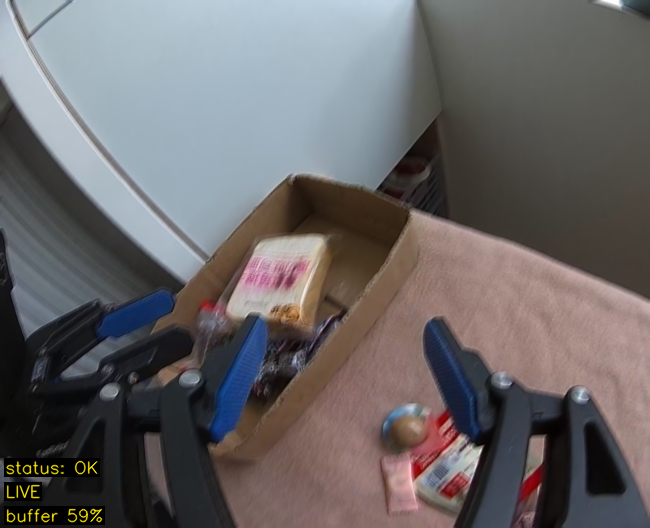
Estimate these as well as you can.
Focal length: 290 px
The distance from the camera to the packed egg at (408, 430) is 182 mm.
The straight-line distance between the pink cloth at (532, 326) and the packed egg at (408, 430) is 130 mm.
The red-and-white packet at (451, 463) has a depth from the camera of 162 mm.
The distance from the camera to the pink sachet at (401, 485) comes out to 166 mm.
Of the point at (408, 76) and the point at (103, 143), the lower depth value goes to the point at (103, 143).
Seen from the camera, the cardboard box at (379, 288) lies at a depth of 224 mm.
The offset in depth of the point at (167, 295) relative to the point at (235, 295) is -86 mm.
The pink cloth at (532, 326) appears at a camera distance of 194 mm.
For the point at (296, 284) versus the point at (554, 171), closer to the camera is the point at (296, 284).
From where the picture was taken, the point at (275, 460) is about 216 mm away.
